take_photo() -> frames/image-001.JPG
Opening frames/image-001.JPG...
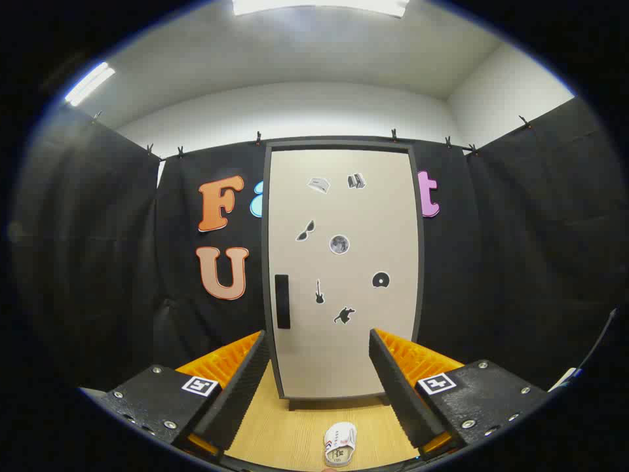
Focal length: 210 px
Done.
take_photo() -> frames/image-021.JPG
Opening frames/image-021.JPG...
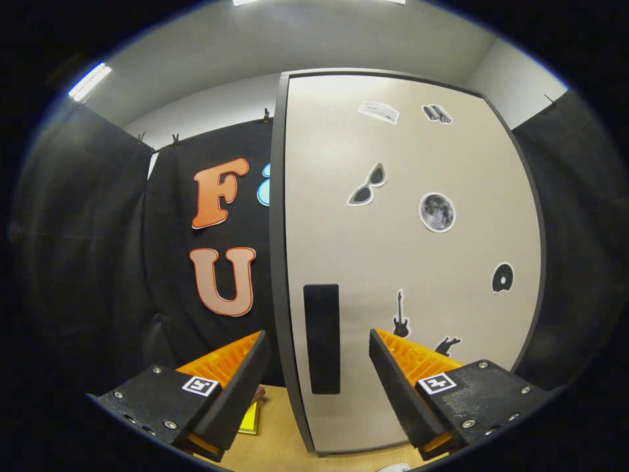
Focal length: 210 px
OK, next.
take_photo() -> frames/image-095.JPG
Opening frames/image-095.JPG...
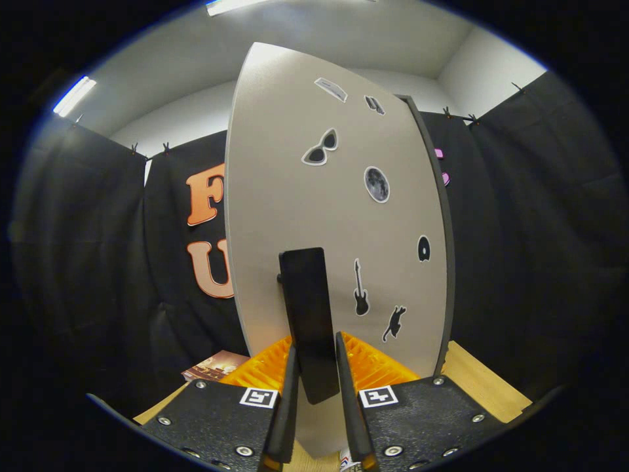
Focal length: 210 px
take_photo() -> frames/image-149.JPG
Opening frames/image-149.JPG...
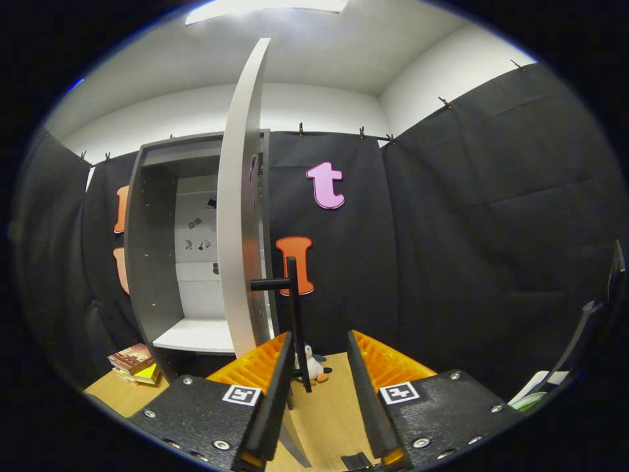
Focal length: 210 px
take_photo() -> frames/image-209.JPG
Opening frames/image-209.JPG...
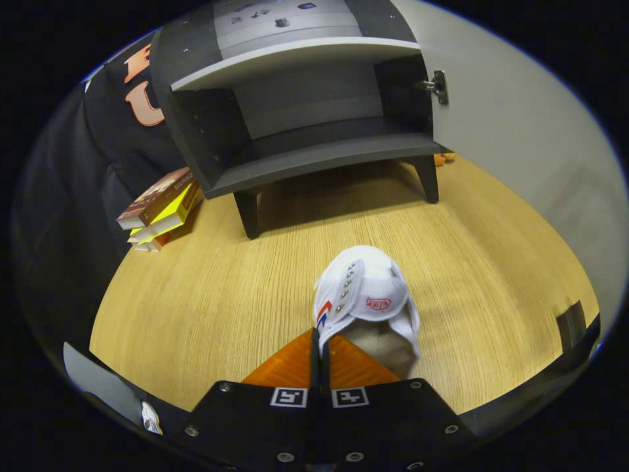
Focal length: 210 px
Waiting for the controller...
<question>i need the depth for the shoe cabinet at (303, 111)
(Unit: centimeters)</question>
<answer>43 cm.</answer>
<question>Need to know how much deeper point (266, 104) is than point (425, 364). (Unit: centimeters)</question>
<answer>26 cm.</answer>
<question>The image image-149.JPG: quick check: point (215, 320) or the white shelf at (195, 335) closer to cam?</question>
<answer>The white shelf at (195, 335).</answer>
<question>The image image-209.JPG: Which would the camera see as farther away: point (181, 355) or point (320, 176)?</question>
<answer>Point (320, 176).</answer>
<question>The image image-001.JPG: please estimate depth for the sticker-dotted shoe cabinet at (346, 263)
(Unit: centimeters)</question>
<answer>46 cm.</answer>
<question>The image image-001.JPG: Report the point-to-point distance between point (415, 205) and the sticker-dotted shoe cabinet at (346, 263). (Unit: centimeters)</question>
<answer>23 cm.</answer>
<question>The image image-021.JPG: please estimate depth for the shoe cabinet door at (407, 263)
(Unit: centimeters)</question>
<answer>21 cm.</answer>
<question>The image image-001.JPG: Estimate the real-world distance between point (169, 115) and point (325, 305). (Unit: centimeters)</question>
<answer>197 cm.</answer>
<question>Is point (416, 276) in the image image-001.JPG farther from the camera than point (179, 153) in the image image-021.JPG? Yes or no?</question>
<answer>No.</answer>
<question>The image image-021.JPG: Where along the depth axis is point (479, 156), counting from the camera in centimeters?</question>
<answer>21 cm.</answer>
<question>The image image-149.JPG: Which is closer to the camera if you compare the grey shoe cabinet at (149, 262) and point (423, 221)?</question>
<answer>The grey shoe cabinet at (149, 262).</answer>
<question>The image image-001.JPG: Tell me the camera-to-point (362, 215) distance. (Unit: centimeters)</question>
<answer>47 cm.</answer>
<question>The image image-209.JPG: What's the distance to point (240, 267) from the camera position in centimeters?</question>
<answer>32 cm.</answer>
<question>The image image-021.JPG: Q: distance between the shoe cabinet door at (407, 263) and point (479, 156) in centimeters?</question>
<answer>20 cm.</answer>
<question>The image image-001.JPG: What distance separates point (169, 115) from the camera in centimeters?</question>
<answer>118 cm.</answer>
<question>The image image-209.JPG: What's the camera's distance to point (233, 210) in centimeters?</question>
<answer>46 cm.</answer>
